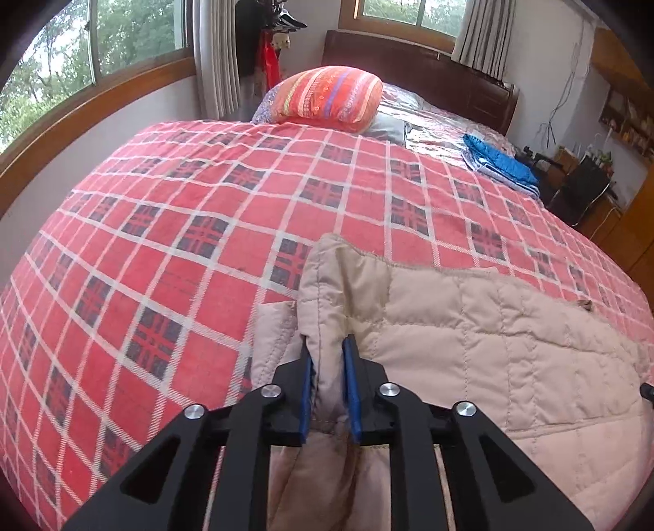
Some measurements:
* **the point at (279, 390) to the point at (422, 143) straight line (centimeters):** 142.8
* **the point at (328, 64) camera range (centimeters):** 169.8
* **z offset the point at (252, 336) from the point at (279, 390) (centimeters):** 8.1
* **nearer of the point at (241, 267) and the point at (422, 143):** point at (241, 267)
